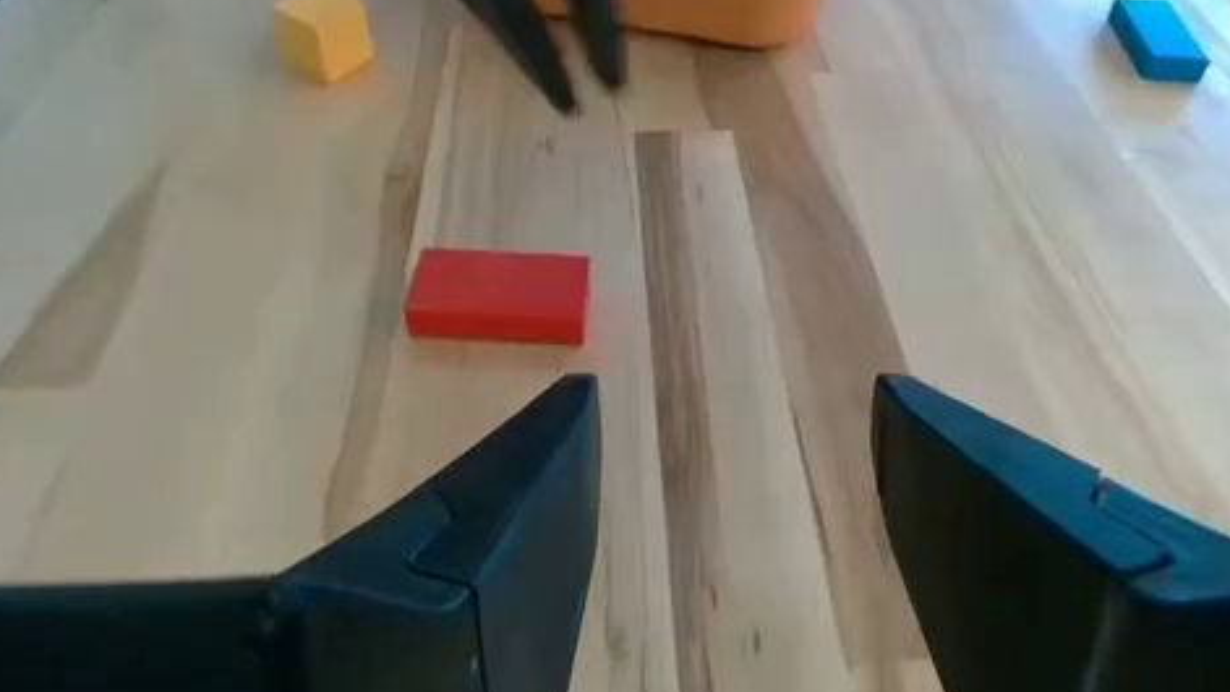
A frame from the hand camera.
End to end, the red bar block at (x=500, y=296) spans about 6.2 cm.
